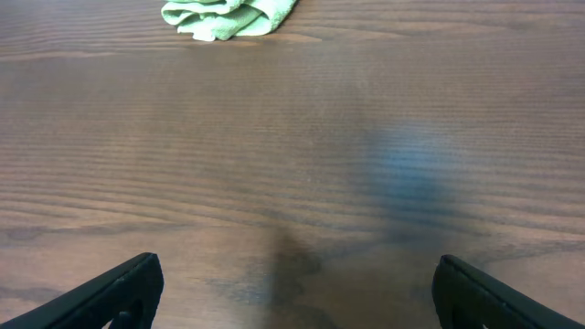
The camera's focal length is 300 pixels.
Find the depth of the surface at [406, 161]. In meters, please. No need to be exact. ~0.20 meters
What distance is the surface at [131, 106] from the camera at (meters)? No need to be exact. ~0.27 meters
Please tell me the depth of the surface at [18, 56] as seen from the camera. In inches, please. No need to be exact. ~13 inches
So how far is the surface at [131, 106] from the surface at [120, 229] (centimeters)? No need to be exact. ~12 centimeters
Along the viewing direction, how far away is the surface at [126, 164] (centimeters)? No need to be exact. ~24 centimeters
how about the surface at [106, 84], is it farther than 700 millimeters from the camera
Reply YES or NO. NO
